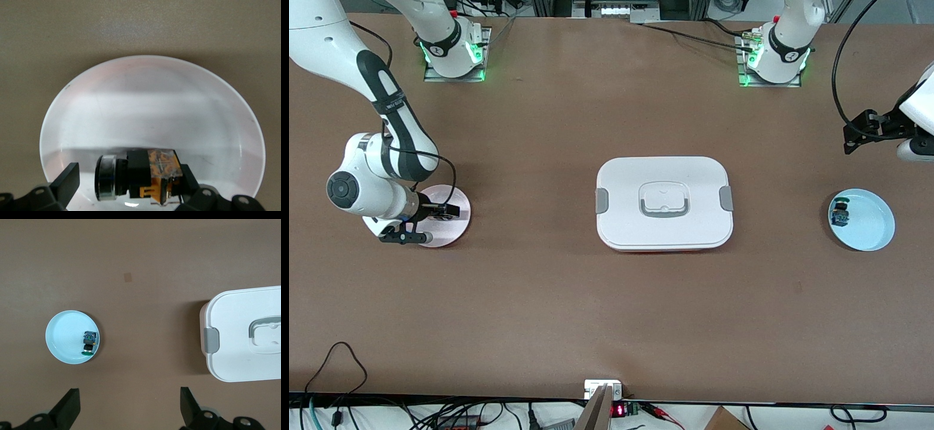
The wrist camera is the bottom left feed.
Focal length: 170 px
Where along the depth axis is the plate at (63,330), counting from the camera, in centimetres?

Roughly 58.9 cm.

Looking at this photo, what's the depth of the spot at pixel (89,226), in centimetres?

Roughly 54.7 cm.

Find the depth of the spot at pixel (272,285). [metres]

Roughly 0.555 m.

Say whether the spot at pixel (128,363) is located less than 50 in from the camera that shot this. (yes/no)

Yes.

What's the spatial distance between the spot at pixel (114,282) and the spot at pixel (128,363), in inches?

Roughly 11.2 in.

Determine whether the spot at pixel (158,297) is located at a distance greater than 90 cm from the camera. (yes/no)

No.

